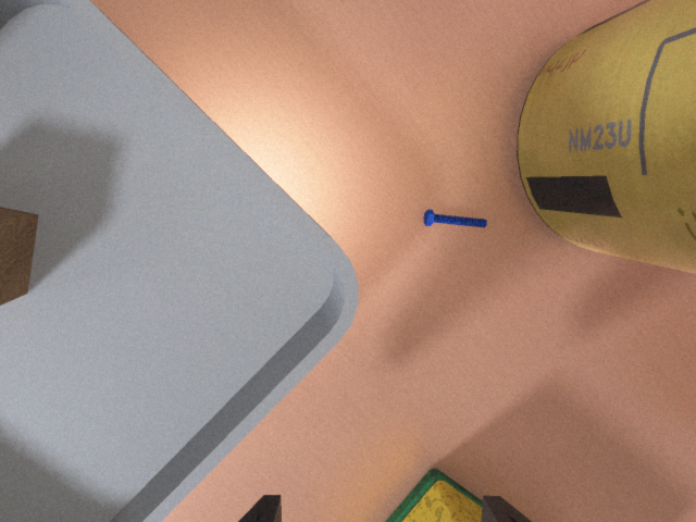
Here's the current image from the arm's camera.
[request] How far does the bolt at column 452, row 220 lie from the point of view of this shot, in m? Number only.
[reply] 0.149
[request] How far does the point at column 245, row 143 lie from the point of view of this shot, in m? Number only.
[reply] 0.140
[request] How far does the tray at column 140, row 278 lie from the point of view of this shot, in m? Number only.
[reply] 0.139
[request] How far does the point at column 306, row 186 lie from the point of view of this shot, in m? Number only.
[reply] 0.145
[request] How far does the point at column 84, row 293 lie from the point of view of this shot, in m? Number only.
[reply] 0.137
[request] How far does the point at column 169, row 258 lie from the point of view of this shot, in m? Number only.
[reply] 0.139
